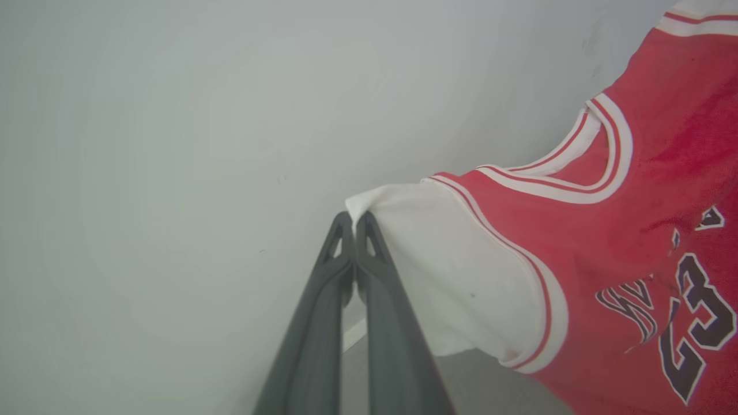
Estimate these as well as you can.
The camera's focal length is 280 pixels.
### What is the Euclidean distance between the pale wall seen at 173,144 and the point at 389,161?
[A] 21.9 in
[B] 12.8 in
[B]

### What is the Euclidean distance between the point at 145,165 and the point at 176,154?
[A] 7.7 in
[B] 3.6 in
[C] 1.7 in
[C]

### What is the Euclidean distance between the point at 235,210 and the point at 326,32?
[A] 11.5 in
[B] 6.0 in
[A]

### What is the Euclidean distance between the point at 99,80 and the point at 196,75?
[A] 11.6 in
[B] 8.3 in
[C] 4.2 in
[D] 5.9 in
[C]

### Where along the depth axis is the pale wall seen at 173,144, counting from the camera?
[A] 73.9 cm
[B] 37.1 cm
[B]

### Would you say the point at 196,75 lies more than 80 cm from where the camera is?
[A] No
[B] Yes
[A]

